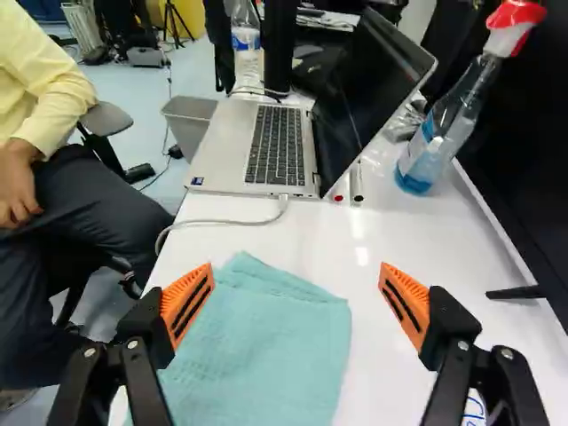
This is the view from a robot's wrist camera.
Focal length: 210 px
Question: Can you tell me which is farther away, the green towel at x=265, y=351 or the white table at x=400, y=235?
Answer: Seen from the camera, of the green towel at x=265, y=351 and the white table at x=400, y=235 the further one is the white table.

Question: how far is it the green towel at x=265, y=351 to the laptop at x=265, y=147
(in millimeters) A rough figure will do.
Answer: Straight-line distance, the green towel at x=265, y=351 to the laptop at x=265, y=147: 350 mm.

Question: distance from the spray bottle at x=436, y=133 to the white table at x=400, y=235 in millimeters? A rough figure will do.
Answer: As the crow flies, the spray bottle at x=436, y=133 to the white table at x=400, y=235 is 167 mm.

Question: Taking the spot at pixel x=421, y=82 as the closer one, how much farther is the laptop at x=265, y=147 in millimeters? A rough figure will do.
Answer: The additional distance from the camera to the laptop at x=265, y=147, beyond the spot at pixel x=421, y=82, is 205 mm.

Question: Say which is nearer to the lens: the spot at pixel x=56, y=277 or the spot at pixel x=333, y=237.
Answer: From the camera's viewpoint, the closer of the spot at pixel x=56, y=277 and the spot at pixel x=333, y=237 is the spot at pixel x=333, y=237.

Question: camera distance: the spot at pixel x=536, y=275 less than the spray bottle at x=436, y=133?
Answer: Yes.

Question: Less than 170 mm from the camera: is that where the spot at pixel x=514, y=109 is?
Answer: No.

